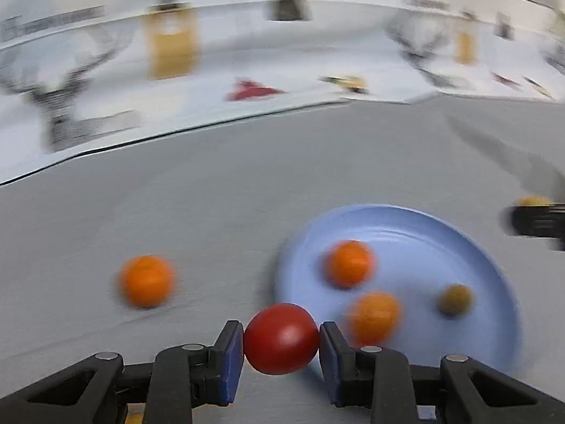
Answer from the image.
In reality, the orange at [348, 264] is 3.9 centimeters wide.
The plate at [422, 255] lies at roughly 34.3 centimeters from the camera.
